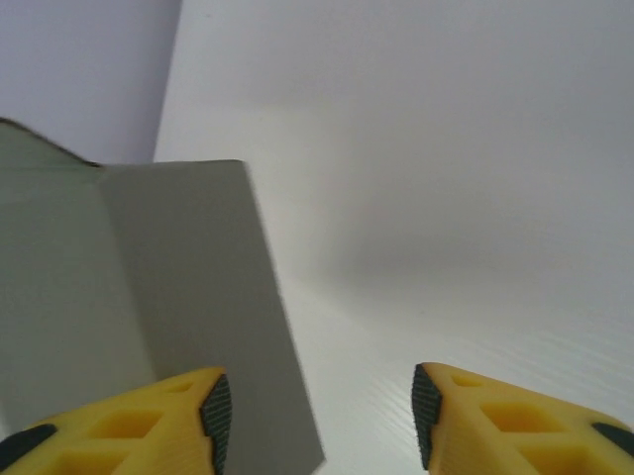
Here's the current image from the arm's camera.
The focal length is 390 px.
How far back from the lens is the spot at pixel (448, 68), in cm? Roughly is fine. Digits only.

22

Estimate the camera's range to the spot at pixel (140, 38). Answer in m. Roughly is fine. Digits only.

0.68

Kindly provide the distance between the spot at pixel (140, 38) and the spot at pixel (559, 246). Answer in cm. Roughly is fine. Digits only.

75

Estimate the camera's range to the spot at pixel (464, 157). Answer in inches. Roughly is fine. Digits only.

8

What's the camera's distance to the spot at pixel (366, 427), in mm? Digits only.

241

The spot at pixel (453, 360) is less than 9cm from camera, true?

nope

